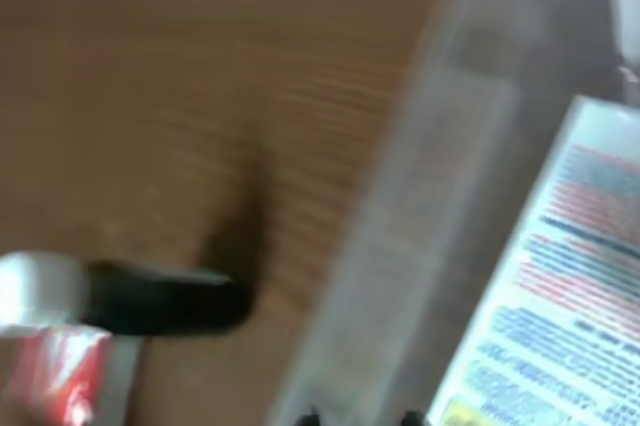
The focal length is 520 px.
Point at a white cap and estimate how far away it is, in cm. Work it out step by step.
Location: (32, 284)
Edge pixels: (31, 252), (31, 333)
Size in the image = 333 − 252 = 81 px
True size ≈ 3.1 cm
Depth = focal length × true size / size in the image = 520 × 3.1 / 81 = 19.9 cm
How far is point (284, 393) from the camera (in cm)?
26.1
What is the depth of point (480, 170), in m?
0.220
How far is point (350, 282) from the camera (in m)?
0.248
